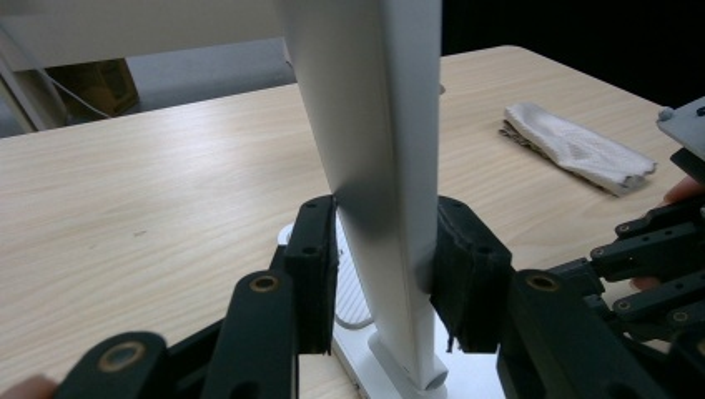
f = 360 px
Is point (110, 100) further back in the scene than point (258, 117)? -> yes
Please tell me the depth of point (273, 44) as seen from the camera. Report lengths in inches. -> 92.3 inches
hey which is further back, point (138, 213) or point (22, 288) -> point (138, 213)
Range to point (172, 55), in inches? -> 86.8 inches
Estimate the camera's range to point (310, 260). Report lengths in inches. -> 2.9 inches
